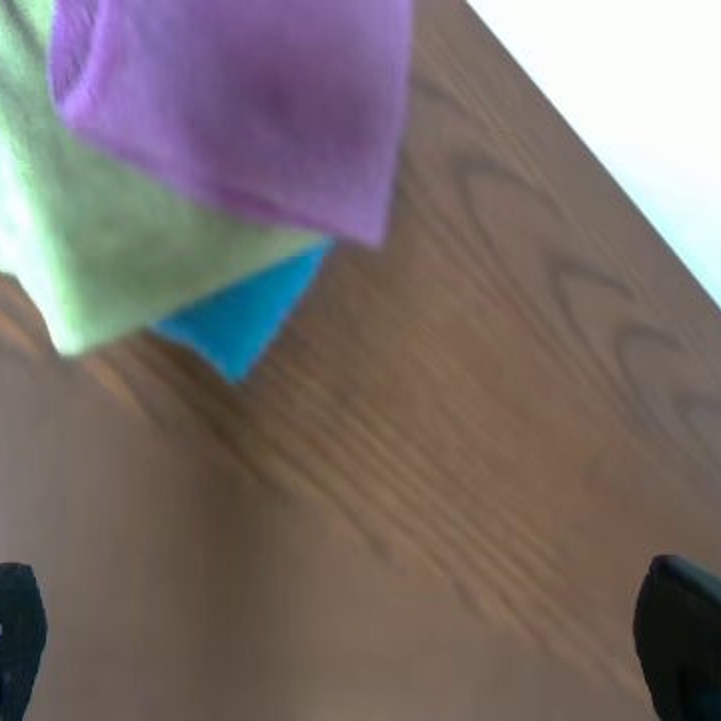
the cloth located at [239, 93] sideways distance from gripper: left 3 cm
the cloth located at [239, 93] along-axis offset from the jaw tips: 20 cm
